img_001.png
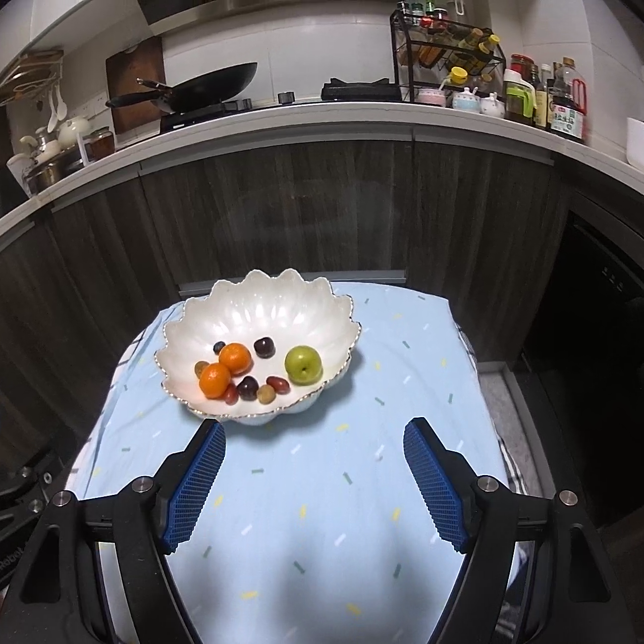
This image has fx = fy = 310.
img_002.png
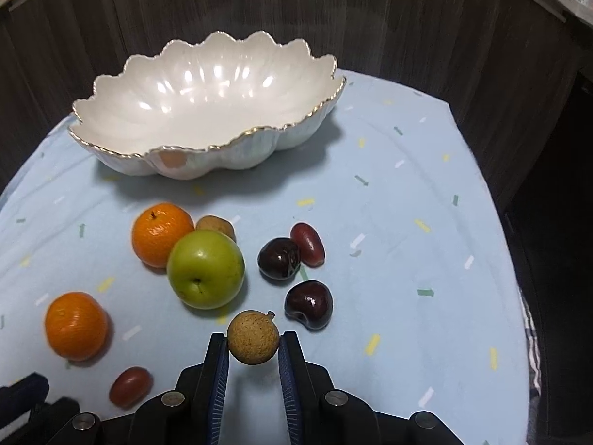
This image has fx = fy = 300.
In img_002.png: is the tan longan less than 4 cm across Yes
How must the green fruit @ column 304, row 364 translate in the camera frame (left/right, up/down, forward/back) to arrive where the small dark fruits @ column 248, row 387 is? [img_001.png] 7 cm to the left, 3 cm down, 0 cm forward
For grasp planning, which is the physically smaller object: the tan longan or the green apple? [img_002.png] The tan longan
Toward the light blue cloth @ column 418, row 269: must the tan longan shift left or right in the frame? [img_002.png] Right
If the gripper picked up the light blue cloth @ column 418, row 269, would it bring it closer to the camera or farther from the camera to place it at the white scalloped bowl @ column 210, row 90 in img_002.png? Farther
